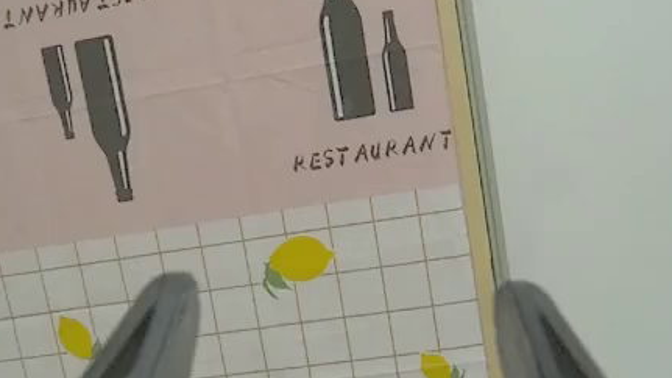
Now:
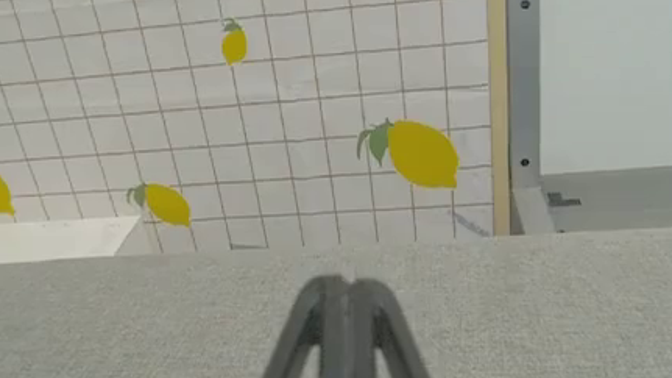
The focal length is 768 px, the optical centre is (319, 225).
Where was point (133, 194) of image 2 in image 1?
out of view
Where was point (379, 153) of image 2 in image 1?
out of view
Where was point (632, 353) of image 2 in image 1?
out of view
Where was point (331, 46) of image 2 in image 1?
out of view
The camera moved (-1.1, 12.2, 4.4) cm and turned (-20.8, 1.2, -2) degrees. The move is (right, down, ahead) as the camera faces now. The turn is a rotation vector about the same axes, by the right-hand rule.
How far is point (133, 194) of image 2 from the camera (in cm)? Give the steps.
Same point in image 1: out of view, so can't triangulate
Estimated depth ≈ 100.9 cm
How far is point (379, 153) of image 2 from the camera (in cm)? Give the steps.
Same point in image 1: out of view, so can't triangulate
Estimated depth ≈ 93.0 cm
